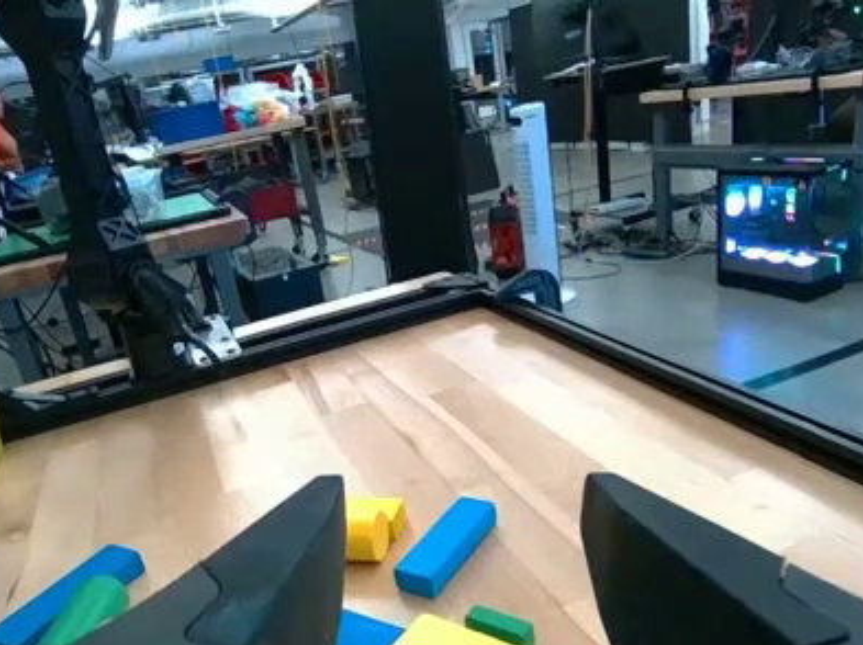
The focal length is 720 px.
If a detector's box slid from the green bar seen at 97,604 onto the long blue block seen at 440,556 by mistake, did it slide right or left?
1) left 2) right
2) right
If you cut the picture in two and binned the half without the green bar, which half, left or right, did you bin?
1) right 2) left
1) right
